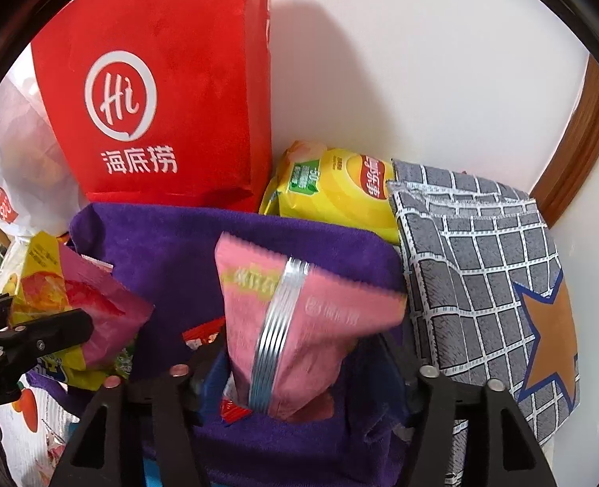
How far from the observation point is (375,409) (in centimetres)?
11.8

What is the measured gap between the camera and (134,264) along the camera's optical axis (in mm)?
206

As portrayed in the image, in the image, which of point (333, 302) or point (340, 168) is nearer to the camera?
point (333, 302)

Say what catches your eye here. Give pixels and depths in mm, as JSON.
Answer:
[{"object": "yellow chips bag", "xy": [339, 188], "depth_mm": 230}, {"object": "pink snack packet", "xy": [299, 319], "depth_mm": 78}, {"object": "grey checked cloth bag", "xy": [477, 276], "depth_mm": 194}]

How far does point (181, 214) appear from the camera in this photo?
0.211 metres

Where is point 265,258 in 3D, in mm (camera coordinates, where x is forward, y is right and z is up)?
(84, -12, -5)

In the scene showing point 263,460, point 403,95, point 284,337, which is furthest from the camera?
point 403,95

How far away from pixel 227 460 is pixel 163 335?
0.112 meters

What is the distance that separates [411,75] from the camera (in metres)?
0.207

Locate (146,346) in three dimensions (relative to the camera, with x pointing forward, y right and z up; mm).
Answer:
(161, -128, -83)

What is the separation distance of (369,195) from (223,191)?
0.138 metres

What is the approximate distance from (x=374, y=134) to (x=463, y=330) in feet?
0.784

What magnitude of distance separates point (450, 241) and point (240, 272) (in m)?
0.215

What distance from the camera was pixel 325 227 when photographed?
21.1 cm

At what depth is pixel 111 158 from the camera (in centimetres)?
17.2

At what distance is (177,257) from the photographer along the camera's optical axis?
21.4 centimetres

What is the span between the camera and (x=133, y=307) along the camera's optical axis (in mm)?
128

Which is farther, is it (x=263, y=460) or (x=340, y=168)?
(x=340, y=168)
